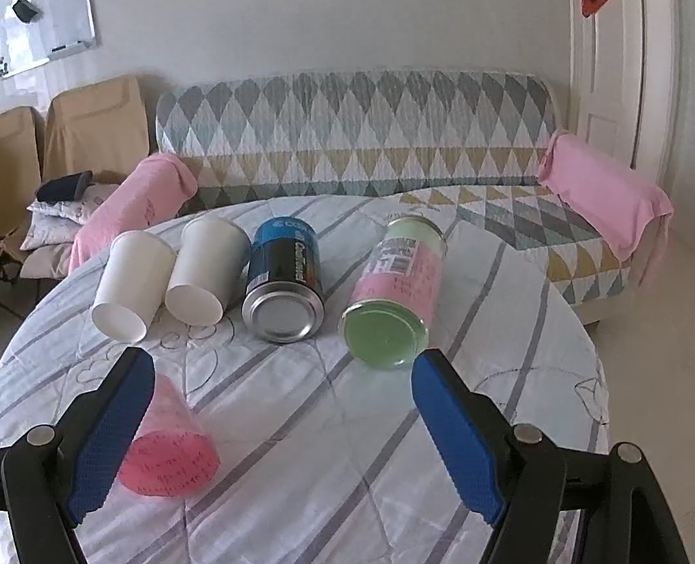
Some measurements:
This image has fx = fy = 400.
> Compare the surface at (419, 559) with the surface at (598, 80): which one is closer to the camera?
The closer one is the surface at (419, 559).
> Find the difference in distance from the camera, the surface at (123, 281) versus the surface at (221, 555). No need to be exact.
Just about 5 in.
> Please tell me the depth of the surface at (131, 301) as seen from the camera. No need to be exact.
Estimated at 11 in.
